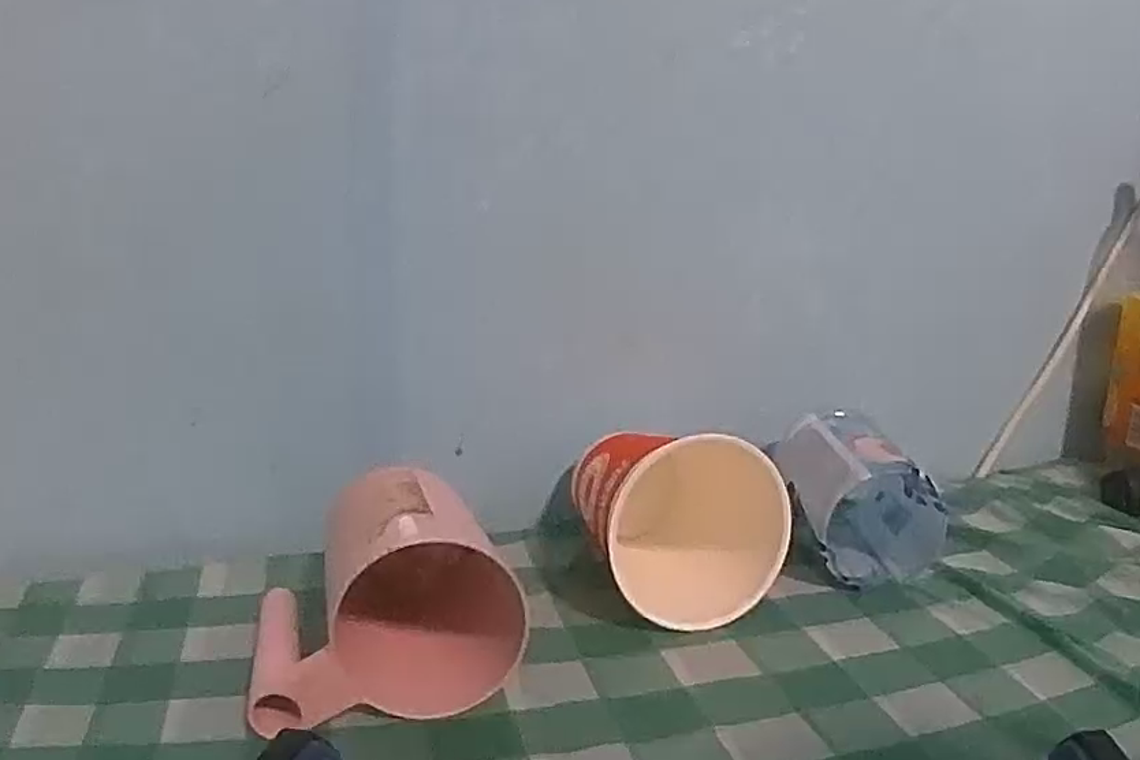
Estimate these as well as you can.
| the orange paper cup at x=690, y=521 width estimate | 3.6 inches |
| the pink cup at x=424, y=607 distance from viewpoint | 13.8 inches |
